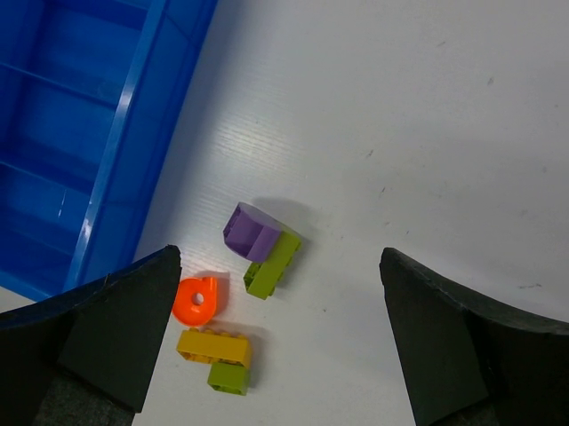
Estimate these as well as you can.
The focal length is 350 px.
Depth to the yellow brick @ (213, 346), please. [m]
Roughly 0.316 m from the viewpoint.

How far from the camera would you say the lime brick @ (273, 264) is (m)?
Somewhere near 0.302 m.

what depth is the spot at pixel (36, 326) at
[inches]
About 2.7 in.

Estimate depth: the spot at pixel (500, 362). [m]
Estimated at 0.063 m.

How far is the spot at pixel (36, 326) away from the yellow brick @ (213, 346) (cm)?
Around 26.8 cm.

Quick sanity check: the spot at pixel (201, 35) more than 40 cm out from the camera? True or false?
False

